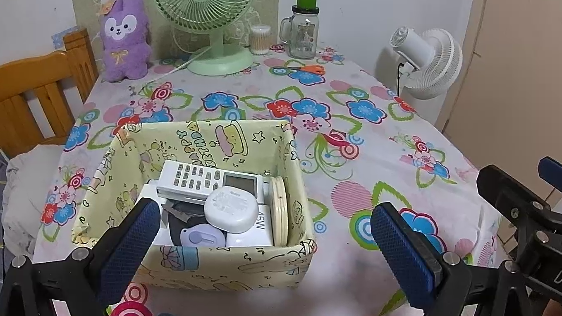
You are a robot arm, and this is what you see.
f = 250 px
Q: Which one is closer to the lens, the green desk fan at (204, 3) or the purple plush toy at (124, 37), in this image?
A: The green desk fan.
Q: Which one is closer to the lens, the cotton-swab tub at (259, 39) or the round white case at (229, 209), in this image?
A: The round white case.
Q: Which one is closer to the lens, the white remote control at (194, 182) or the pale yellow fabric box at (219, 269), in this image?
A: The pale yellow fabric box.
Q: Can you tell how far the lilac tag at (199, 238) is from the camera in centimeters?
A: Around 22.2 centimetres.
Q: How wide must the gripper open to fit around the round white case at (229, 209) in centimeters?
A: Around 5.2 centimetres.
